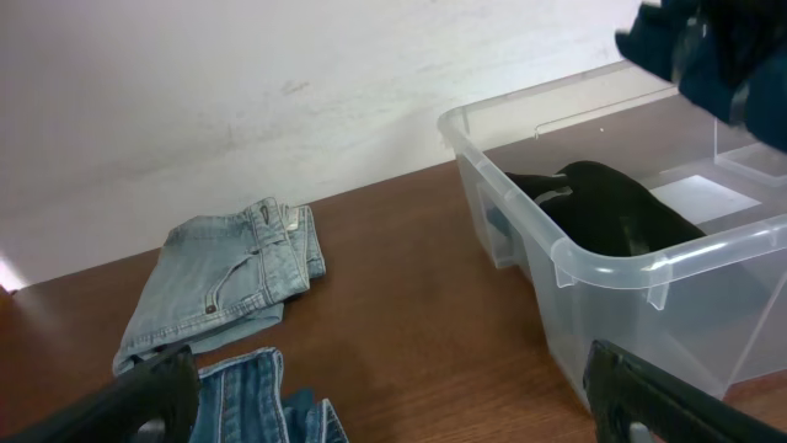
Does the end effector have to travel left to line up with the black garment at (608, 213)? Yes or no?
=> No
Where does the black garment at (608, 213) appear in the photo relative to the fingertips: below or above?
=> Above
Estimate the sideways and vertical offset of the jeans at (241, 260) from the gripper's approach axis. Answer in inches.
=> 7.1 inches left, 6.9 inches down
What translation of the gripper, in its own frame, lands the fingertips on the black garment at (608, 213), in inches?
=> 6.5 inches right, 2.2 inches down, 8.2 inches forward
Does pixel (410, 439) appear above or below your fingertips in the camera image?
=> Below
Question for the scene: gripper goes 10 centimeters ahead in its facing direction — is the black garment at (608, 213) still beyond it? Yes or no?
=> Yes
